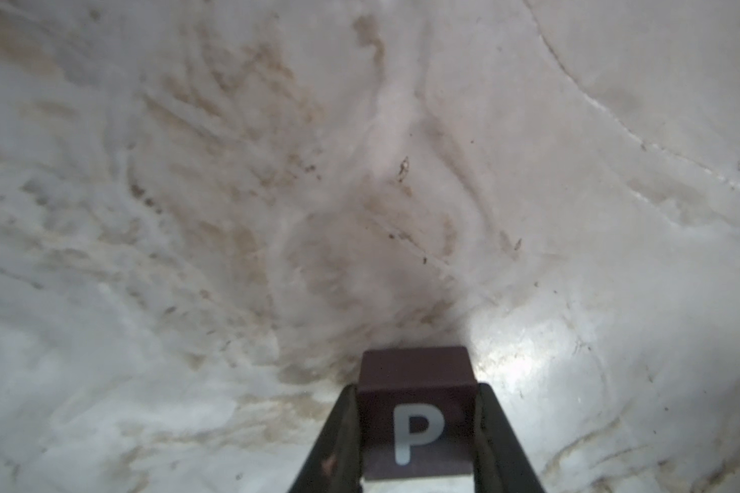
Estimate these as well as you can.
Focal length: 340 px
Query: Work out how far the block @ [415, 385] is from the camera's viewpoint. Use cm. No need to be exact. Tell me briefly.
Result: Roughly 8 cm from the viewpoint.
